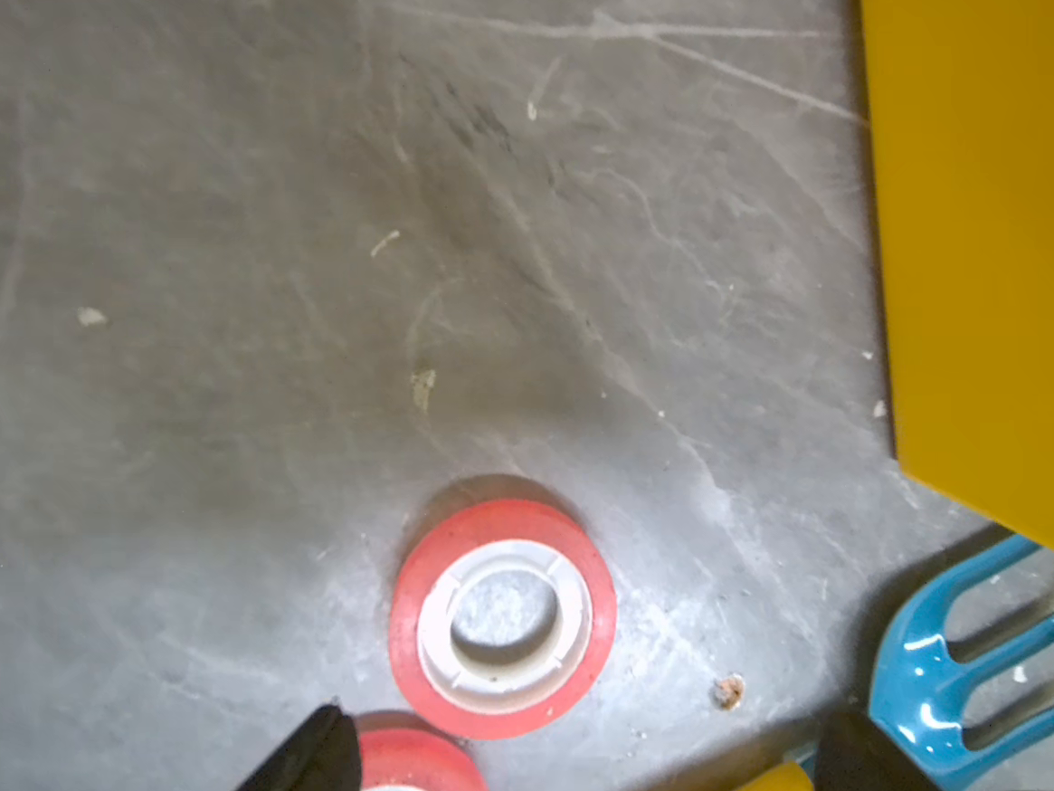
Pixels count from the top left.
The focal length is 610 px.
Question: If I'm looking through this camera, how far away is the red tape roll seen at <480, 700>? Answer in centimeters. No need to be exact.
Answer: 14 cm

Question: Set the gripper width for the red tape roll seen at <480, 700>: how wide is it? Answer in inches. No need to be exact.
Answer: 2 in

